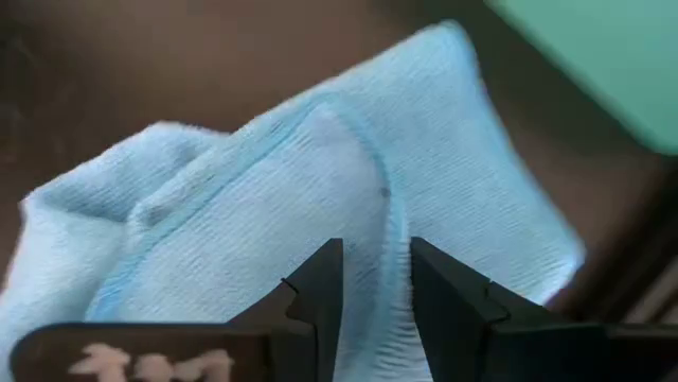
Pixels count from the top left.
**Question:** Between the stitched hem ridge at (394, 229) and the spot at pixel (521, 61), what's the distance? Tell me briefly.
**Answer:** 3.9 inches

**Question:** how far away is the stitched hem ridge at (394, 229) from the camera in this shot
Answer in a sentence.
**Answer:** The stitched hem ridge at (394, 229) sits about 4.5 inches away.

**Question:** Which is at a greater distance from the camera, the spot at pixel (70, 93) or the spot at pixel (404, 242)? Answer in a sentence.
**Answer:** I think the spot at pixel (70, 93).

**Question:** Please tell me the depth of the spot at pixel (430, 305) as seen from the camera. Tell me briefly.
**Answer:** About 3.2 inches from the camera.

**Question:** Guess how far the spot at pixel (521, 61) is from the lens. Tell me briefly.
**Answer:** Somewhere near 5.9 inches.

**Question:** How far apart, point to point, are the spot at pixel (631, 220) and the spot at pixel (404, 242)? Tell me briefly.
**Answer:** Straight line: 5.1 inches.

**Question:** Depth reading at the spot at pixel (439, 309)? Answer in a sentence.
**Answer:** That's 3.0 inches.

